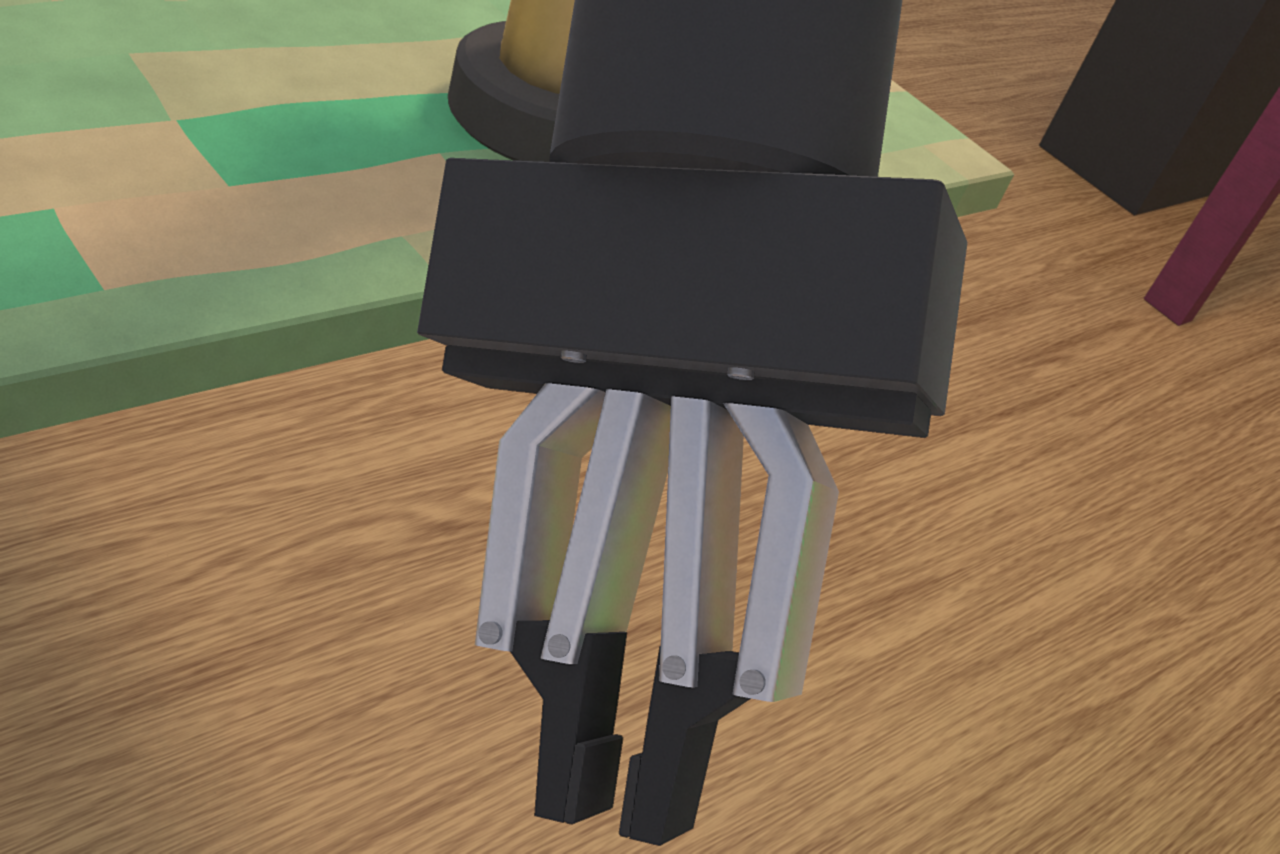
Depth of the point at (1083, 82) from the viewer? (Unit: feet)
9.8 feet.
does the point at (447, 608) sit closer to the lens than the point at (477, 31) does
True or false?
False.
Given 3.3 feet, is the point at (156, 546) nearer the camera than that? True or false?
False.
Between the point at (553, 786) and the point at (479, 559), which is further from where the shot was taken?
The point at (479, 559).
